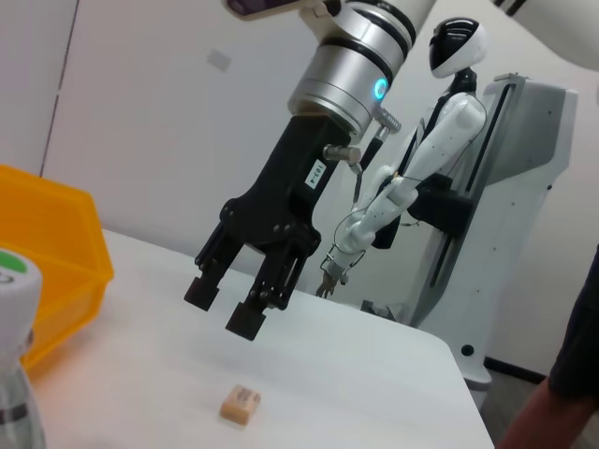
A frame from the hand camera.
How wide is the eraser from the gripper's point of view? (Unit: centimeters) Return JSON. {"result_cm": 2.3}
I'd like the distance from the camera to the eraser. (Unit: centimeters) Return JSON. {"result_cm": 42.8}
